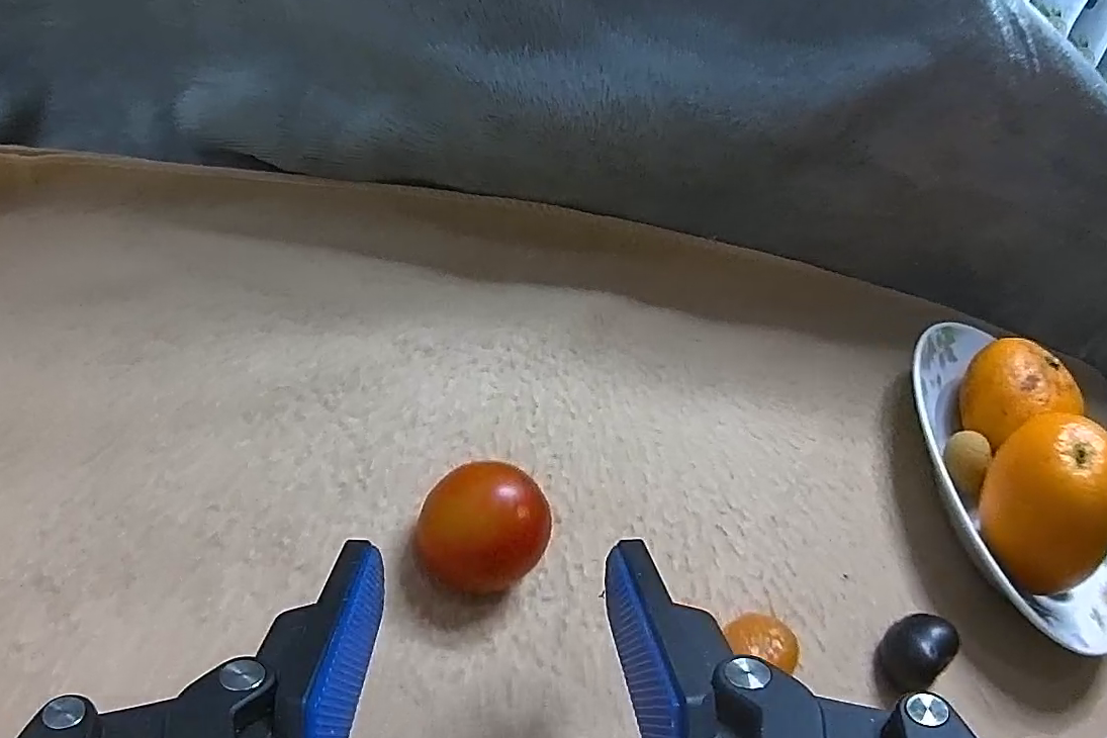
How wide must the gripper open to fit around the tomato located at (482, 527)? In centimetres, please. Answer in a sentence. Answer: The span of the tomato located at (482, 527) from edge to edge is 3 cm.
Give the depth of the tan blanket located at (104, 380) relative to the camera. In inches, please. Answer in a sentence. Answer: The distance between the lens and the tan blanket located at (104, 380) is 6 in.
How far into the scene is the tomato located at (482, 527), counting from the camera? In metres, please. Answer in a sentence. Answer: In camera coordinates, the tomato located at (482, 527) has a depth of 0.14 m.
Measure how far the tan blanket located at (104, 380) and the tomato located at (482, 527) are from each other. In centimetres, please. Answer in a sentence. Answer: A straight line from the tan blanket located at (104, 380) to the tomato located at (482, 527) would be 12 cm long.
